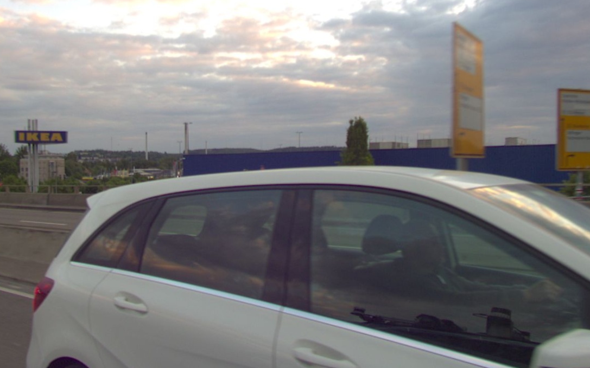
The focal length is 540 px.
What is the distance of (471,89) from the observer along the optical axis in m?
16.4

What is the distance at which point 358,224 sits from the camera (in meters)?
2.48

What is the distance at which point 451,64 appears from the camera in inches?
583

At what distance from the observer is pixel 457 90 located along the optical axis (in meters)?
15.2

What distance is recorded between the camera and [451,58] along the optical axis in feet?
48.7

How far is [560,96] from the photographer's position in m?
25.3

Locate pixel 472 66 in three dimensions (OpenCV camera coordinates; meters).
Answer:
(5.05, -3.33, 16.52)

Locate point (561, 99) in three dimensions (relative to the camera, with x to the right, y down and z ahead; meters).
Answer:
(11.37, -3.55, 25.26)

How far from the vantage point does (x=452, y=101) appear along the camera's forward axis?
1496 centimetres

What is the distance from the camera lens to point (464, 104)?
1571 cm

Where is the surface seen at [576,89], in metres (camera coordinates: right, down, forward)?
(12.12, -4.05, 25.58)

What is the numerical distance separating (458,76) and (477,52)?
1.35 m

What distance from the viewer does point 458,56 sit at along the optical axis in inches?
642
